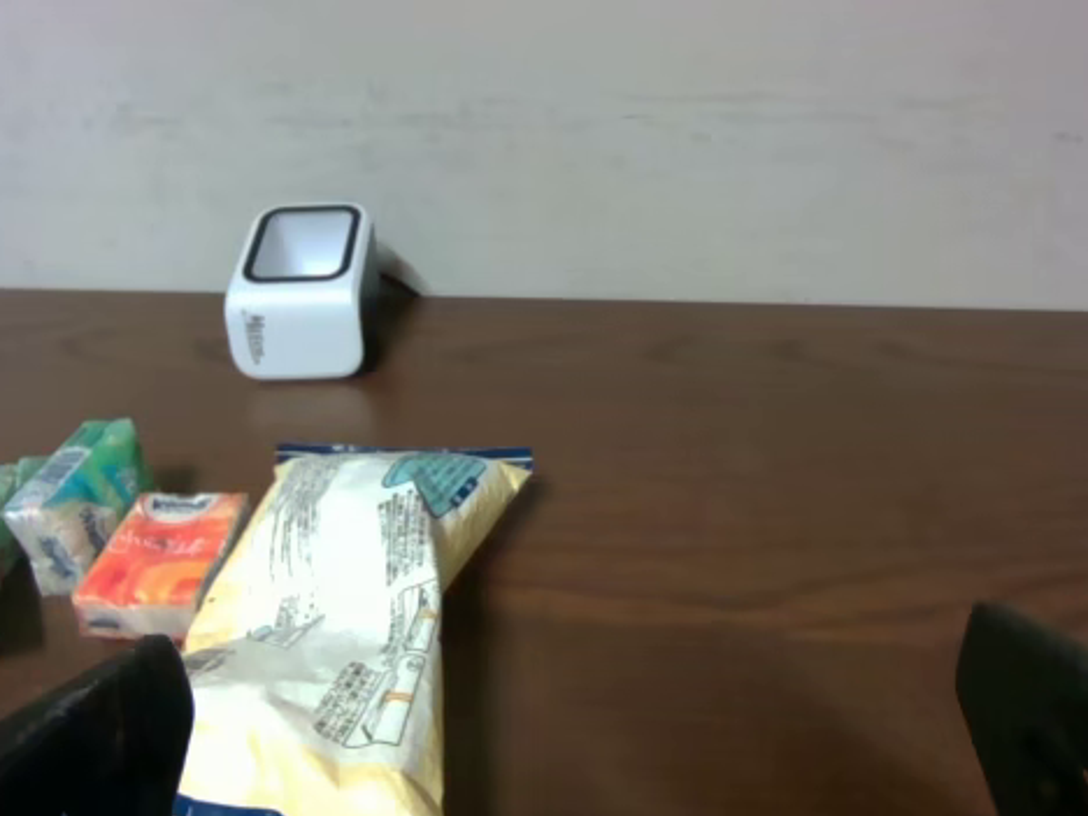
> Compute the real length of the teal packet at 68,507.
3 in.
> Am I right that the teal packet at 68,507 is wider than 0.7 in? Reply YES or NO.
YES.
